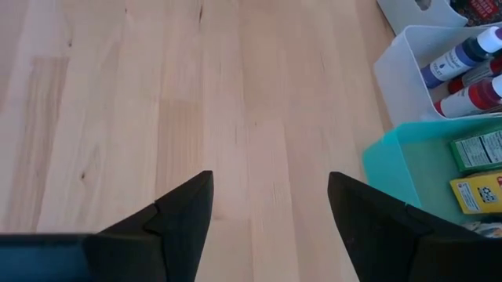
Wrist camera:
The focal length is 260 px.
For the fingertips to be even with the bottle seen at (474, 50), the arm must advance 0.233 meters.
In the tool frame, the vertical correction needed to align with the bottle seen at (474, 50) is 0.049 meters up.
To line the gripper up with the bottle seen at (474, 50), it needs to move 0.265 meters right.
